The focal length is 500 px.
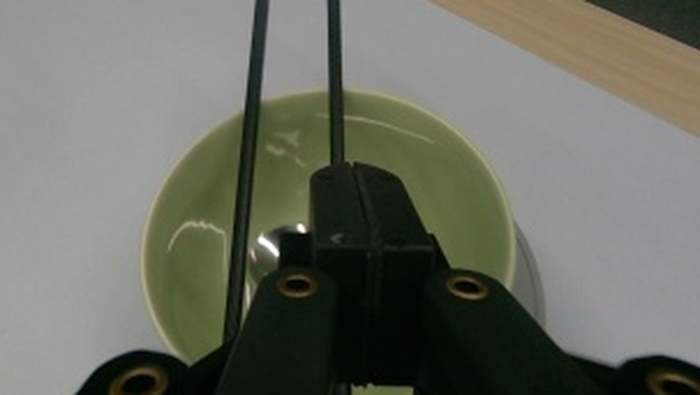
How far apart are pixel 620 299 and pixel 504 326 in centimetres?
18.9

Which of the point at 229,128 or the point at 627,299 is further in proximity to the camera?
the point at 627,299

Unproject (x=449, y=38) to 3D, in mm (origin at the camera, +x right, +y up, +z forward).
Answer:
(62, 101, 319)

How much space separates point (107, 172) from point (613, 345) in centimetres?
25.4

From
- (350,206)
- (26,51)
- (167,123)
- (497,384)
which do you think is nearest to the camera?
(497,384)

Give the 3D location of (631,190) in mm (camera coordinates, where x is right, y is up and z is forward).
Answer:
(136, 4, 258)

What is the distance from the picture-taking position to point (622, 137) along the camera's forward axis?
0.907 feet

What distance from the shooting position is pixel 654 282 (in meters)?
0.232

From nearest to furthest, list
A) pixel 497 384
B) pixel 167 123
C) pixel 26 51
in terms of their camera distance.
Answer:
pixel 497 384 → pixel 167 123 → pixel 26 51

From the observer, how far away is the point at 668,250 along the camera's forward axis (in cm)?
24.1

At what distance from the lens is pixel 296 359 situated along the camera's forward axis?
0.196 feet

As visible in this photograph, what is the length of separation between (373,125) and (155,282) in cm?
10.3

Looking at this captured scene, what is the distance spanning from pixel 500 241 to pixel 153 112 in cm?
21.4

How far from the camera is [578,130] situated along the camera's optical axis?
279 mm

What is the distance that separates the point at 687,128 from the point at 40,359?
1.184ft

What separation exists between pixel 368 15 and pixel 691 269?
0.743 feet

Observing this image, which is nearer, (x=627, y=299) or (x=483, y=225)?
(x=483, y=225)

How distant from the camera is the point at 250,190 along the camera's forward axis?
169 millimetres

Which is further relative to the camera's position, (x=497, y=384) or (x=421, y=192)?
(x=421, y=192)

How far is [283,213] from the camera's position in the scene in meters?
0.224

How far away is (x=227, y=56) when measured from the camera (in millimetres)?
313

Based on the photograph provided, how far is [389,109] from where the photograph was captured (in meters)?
0.199

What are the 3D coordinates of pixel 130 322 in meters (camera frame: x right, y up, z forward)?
(-0.098, -0.056, 0.220)
